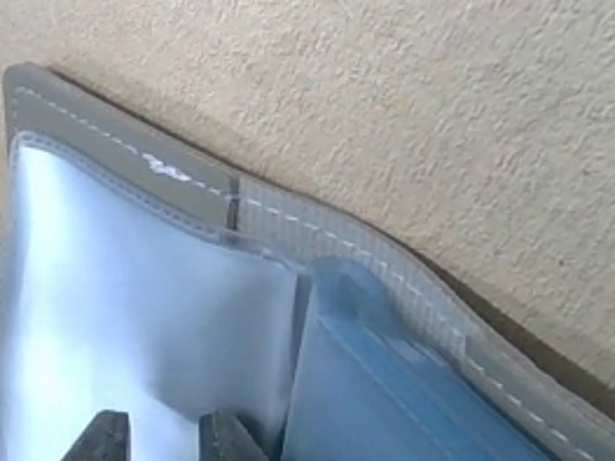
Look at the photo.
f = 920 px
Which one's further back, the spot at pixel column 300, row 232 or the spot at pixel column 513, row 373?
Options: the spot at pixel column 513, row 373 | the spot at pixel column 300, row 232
the spot at pixel column 300, row 232
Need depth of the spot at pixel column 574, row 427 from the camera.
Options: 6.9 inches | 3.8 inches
3.8 inches
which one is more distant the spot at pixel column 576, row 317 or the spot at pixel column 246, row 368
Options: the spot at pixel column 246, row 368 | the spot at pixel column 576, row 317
the spot at pixel column 246, row 368
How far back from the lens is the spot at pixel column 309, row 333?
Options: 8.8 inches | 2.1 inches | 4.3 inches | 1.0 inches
4.3 inches
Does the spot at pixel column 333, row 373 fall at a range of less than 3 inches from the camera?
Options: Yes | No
No
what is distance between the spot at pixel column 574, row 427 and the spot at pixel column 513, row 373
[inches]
0.3 inches
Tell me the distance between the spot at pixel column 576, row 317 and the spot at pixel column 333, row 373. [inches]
1.1 inches
